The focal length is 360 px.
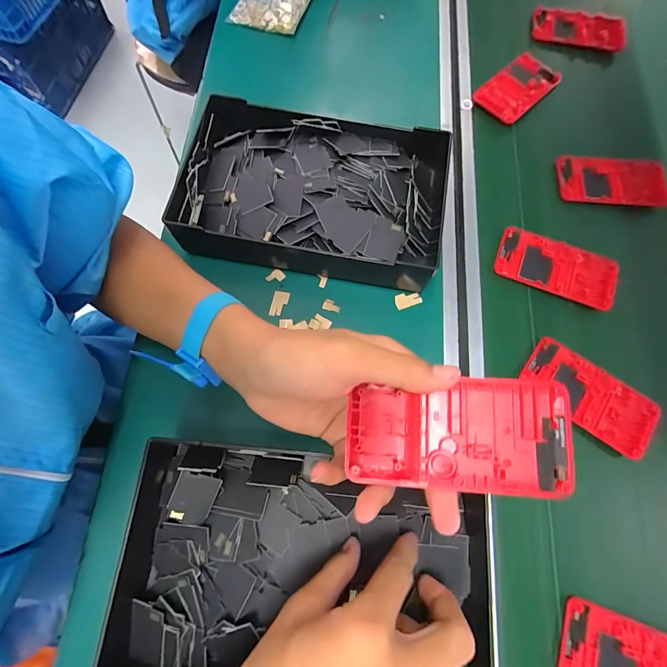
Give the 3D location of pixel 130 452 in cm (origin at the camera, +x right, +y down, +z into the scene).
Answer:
(-18.1, 10.6, 32.5)

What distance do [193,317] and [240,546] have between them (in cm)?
17.5

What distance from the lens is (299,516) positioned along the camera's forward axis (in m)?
0.29

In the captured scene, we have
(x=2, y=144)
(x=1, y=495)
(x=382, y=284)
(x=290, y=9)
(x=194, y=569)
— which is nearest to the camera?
(x=2, y=144)

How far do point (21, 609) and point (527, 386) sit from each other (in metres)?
0.50

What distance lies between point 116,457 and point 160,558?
0.10 metres

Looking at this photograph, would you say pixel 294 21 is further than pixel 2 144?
Yes

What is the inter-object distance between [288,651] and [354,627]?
0.04m

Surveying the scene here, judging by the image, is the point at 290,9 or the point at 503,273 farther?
the point at 290,9

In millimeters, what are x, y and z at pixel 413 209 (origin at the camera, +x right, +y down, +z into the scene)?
(78, -122, 358)

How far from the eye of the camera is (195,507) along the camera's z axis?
277 millimetres

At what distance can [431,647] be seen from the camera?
19.9 cm

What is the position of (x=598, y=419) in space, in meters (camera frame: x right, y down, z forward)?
(0.246, 0.080, 0.337)

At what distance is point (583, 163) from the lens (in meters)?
0.44

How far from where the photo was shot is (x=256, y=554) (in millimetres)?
273

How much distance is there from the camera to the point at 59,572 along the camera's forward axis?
1.076 ft

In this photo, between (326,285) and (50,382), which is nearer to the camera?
(50,382)

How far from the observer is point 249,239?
1.101 ft

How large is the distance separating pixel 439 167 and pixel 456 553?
1.245 feet

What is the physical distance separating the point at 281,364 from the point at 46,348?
0.15m

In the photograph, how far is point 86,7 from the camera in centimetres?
131.3

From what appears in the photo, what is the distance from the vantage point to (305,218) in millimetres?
344

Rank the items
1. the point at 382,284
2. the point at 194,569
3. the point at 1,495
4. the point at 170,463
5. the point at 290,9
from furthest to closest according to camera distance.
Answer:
the point at 290,9 → the point at 382,284 → the point at 170,463 → the point at 194,569 → the point at 1,495
